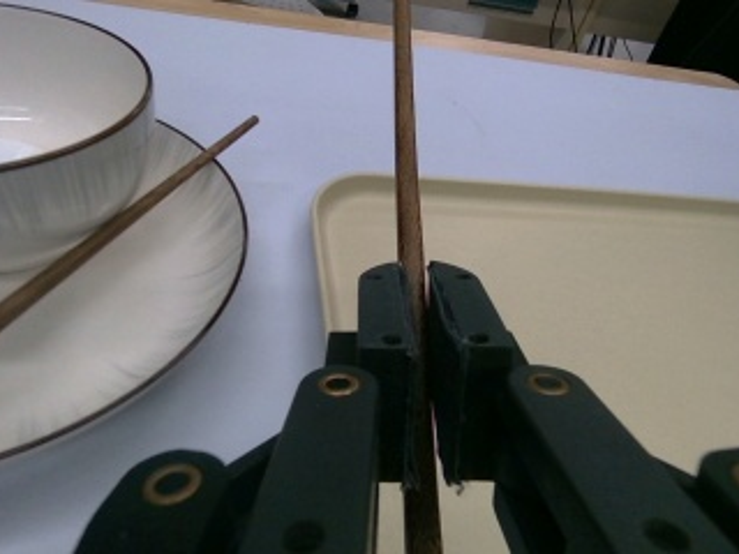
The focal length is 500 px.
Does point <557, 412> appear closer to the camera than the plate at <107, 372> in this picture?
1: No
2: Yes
2

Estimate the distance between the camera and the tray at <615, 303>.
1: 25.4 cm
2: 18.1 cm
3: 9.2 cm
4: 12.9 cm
1

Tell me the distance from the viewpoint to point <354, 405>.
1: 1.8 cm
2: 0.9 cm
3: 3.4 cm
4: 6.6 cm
4

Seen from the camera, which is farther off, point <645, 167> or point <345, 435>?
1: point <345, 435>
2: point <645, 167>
2

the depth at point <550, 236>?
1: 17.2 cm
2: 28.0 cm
2

